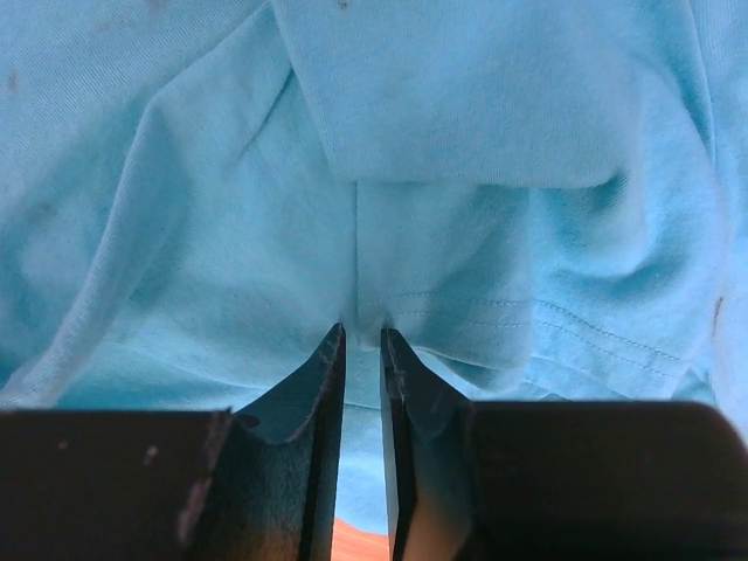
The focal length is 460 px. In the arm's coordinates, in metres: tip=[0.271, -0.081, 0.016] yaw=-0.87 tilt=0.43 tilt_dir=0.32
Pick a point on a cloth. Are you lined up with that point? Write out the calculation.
Cloth: at (505, 181)
Going straight down, the gripper lands at: (364, 339)
Error right in the image ≈ 0.032 m
Error up in the image ≈ 0.055 m
Image right, in the arm's axes = (cos(yaw), sin(yaw)) = (cos(-0.87), sin(-0.87)) = (0.645, -0.764)
Image up, in the arm's axes = (-sin(yaw), cos(yaw)) = (0.764, 0.645)
Move = error right × image right + error up × image up = 0.032 × (0.645, -0.764) + 0.055 × (0.764, 0.645) = (0.063, 0.011) m
Target = tip + move = (0.271, -0.081) + (0.063, 0.011) = (0.334, -0.070) m
Distance to move = √(0.063² + 0.011²) = 0.064 m
Lined up (within 0.02 m)? 0.064 ≥ 0.02, so no
